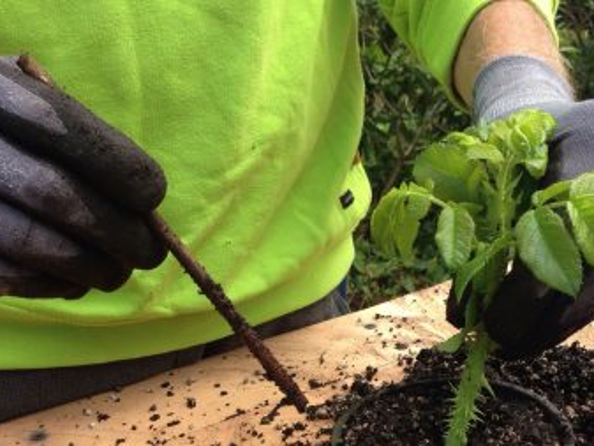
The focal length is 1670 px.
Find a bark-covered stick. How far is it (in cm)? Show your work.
Pixel: (203, 279)
Edges: (23, 53), (305, 406)
Span in the image = √((305 − 23)² + (406 − 53)²) = 452 px
True span ≈ 28.5 cm
Distance from the camera = focal length × true span ÷ span in the image = 1670 × 28.5 ÷ 452 = 105.3 cm
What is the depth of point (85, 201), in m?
0.99
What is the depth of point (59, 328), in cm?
117.2
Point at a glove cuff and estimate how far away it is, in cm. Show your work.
Pixel: (517, 87)
Edges: (473, 92), (566, 81)
Span in the image = √((566 − 473)² + (92 − 81)²) = 94 px
True span ≈ 6.7 cm
Distance from the camera = focal length × true span ÷ span in the image = 1670 × 6.7 ÷ 94 = 119.0 cm
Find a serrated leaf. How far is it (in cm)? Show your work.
Pixel: (549, 251)
Edges: (526, 212), (575, 295)
Span in the image = √((575 − 526)² + (295 − 212)²) = 96 px
True span ≈ 5.5 cm
Distance from the camera = focal length × true span ÷ span in the image = 1670 × 5.5 ÷ 96 = 95.7 cm
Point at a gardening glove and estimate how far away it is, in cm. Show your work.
Pixel: (568, 159)
Edges: (543, 349), (568, 85)
Span in the image = √((568 − 543)² + (349 − 85)²) = 265 px
True span ≈ 16.8 cm
Distance from the camera = focal length × true span ÷ span in the image = 1670 × 16.8 ÷ 265 = 105.9 cm
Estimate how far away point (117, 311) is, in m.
1.15
